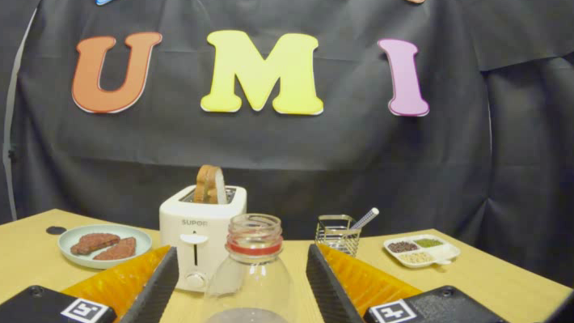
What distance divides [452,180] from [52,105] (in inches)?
54.68

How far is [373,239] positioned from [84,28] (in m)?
1.19

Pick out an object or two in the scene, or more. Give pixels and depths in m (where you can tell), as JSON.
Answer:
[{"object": "white divided dish", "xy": [421, 249], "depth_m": 0.504}, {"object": "wire basket", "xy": [338, 232]}, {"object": "plate", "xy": [105, 246], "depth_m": 0.413}, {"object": "white toaster", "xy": [200, 235], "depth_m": 0.323}, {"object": "clear bottle", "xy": [247, 307]}]

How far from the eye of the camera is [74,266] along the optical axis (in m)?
0.32

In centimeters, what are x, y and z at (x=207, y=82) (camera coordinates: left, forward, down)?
(21.5, 67.5, -25.1)

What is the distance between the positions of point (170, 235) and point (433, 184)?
2.612 feet

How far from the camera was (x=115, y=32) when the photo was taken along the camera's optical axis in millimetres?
636

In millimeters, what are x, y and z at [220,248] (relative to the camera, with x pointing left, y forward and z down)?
(85, 332, 135)

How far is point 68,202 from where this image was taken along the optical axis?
630 millimetres

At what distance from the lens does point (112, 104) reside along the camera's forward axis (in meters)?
0.64

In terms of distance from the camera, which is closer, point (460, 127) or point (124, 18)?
point (124, 18)

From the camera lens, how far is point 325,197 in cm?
71.7

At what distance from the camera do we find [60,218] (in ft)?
1.65

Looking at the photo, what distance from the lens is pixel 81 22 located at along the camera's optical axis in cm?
60.7

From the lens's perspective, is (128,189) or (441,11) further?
(441,11)

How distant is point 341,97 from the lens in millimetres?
726

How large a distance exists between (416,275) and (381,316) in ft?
1.46
